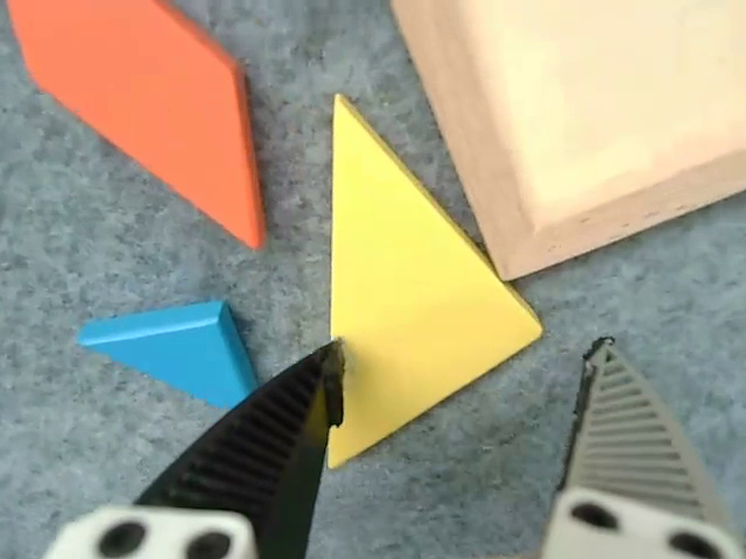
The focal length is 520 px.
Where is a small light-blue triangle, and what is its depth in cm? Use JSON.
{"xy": [175, 346], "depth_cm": 11.9}
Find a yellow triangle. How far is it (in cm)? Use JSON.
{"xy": [408, 303], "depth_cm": 11.8}
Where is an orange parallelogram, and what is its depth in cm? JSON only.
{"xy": [146, 99], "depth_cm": 9.1}
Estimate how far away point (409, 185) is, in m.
0.105
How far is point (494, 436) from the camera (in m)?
0.146
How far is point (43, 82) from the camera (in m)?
0.090
